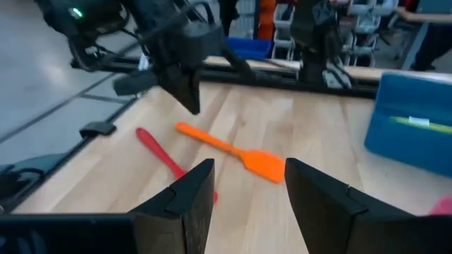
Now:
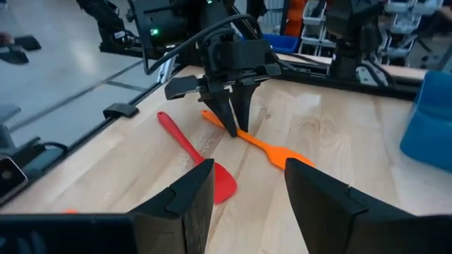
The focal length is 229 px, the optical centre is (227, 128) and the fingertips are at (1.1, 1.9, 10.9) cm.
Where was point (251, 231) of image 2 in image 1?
[233, 238]
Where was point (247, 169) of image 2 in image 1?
[226, 178]
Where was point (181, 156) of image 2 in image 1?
[161, 170]
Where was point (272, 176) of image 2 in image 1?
[250, 183]
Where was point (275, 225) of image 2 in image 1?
[255, 231]
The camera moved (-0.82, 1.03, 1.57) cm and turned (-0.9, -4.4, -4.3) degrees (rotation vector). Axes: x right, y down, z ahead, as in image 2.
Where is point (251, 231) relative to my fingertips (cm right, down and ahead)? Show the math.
Same point in image 1: (233, 238)
Lens distortion: small, but the shift is too small to rely on once the turn is undone
Depth by eye ~ 23.3 cm
Right of the camera = (x - centre x) * depth / focal length = (251 - 227) * 23.3 / 229 = 2.4 cm
Down from the camera = (y - centre y) * depth / focal length = (231 - 128) * 23.3 / 229 = 10.5 cm
From the fingertips = (right, down, depth) - fingertips = (2.4, 10.5, 23.3) - (1.1, 1.9, 10.9) = (1.3, 8.6, 12.4) cm
Between the fingers? no
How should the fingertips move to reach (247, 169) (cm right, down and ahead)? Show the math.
Same point in image 1: (226, 178)
Lens distortion: small
Corrected for the turn = (226, 178) rotated by (0.9, 4.4, 4.3) degrees = (240, 175)
Shift in x = 240 - 247 = -7 px, too small to triangulate
Depth by eye ~ 30.0 cm
Right of the camera = (x - centre x) * depth / focal length = (247 - 227) * 30.0 / 229 = 2.6 cm
Down from the camera = (y - centre y) * depth / focal length = (169 - 128) * 30.0 / 229 = 5.4 cm
From the fingertips = (right, down, depth) - fingertips = (2.6, 5.4, 30.0) - (1.1, 1.9, 10.9) = (1.5, 3.5, 19.1) cm
Between the fingers? no
